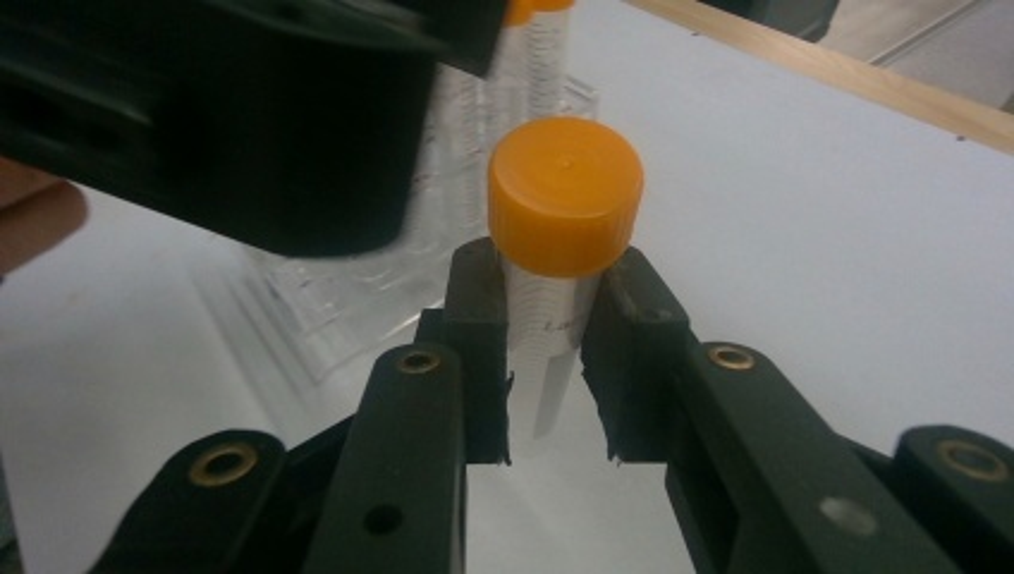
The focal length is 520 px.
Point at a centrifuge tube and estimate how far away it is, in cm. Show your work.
Location: (539, 84)
Opposite edges: (528, 55), (566, 60)
Span in pixels = sqrt((566 - 528)**2 + (60 - 55)**2) = 38 px
Physical span ~ 1.6 cm
Distance = focal length * physical span / span in pixels = 520 * 1.6 / 38 = 21.9 cm
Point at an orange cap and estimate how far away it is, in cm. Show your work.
Location: (565, 163)
Opposite edges: (565, 118), (565, 276)
Span in pixels = 276 - 118 = 158 px
Physical span ~ 2.0 cm
Distance = focal length * physical span / span in pixels = 520 * 2.0 / 158 = 6.6 cm
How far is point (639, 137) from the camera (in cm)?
32.7
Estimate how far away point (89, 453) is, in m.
0.196
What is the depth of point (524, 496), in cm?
18.4
